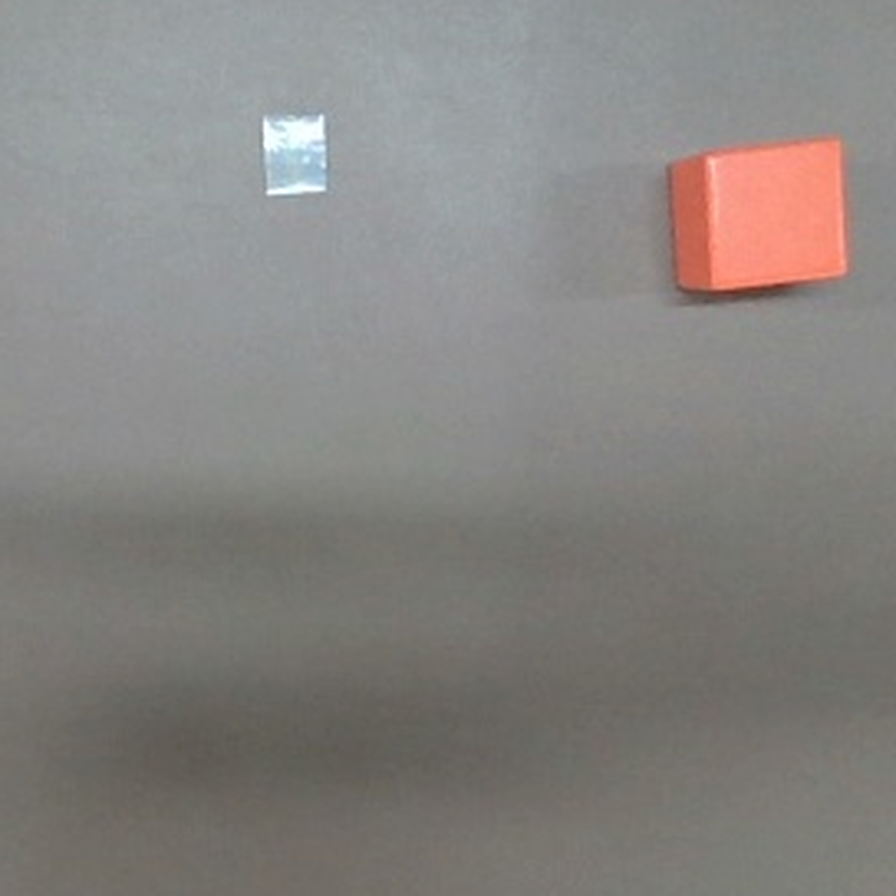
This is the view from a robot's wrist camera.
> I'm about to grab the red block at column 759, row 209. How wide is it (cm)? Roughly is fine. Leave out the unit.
6
